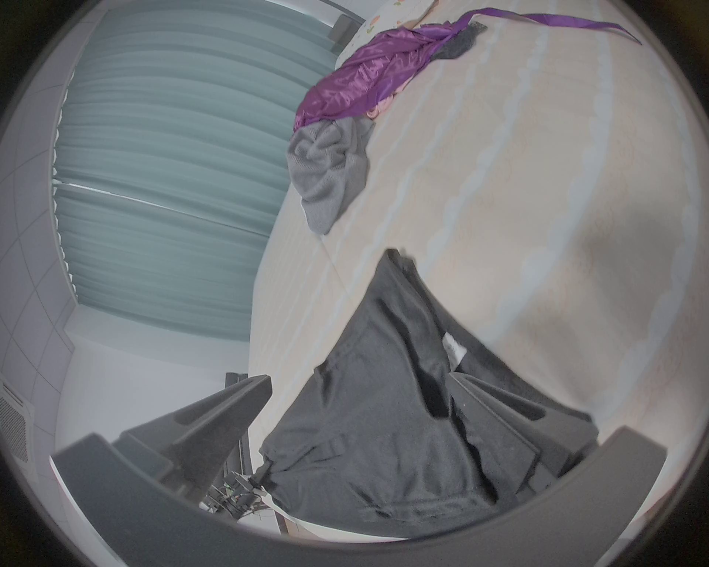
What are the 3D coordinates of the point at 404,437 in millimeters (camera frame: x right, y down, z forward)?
(37, 114, 116)

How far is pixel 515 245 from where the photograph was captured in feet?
0.315

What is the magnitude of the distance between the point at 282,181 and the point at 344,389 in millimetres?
1543

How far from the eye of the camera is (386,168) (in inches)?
9.07

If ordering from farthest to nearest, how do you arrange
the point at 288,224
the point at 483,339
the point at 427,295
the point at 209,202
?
the point at 209,202
the point at 288,224
the point at 427,295
the point at 483,339

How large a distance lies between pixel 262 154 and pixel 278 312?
1.263 metres

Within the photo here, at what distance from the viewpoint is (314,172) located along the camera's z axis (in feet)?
0.906

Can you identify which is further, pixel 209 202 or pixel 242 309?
pixel 242 309

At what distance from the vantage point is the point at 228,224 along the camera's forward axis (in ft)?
4.522

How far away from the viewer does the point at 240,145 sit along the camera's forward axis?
3.394 feet

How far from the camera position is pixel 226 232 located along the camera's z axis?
4.634ft

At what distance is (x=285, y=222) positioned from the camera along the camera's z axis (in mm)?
834

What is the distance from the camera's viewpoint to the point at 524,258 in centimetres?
9.0

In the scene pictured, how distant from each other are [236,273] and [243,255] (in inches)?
9.21

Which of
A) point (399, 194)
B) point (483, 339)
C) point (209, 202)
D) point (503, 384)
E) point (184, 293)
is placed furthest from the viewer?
point (184, 293)

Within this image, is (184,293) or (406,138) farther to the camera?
(184,293)

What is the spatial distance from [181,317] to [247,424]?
258.2 cm

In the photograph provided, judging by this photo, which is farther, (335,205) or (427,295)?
(335,205)

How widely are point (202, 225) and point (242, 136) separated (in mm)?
776

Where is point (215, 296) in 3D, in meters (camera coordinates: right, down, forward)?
(-1.484, 0.139, 1.767)

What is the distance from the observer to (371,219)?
23.3cm

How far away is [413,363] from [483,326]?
5.4 cm

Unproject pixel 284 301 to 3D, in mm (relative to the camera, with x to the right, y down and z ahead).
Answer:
(-192, 49, 505)
